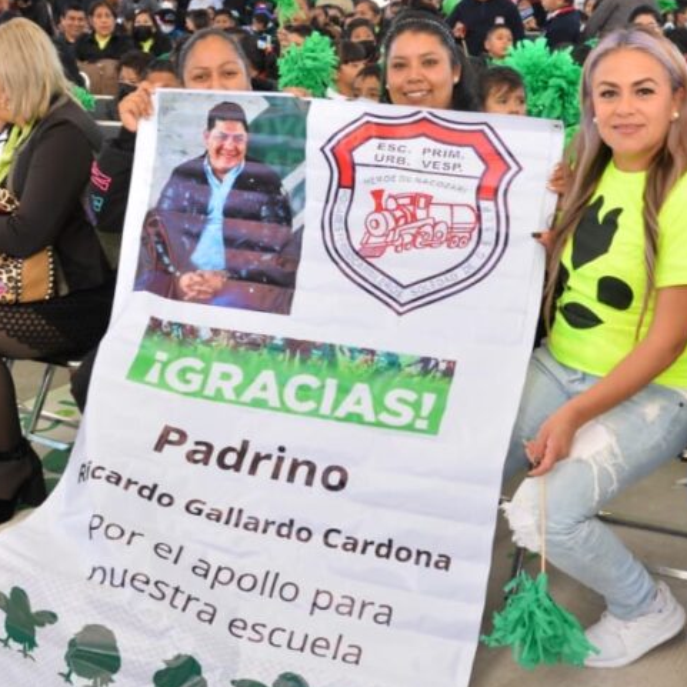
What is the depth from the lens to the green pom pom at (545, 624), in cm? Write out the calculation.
Opposite edges: (482, 641), (590, 641)
Real size across the view ≈ 23.0 cm
Size in the image = 590 − 482 = 108 px
Focal length ≈ 1130 px
Depth = focal length × real size / size in the image = 1130 × 23.0 / 108 = 240.6 cm
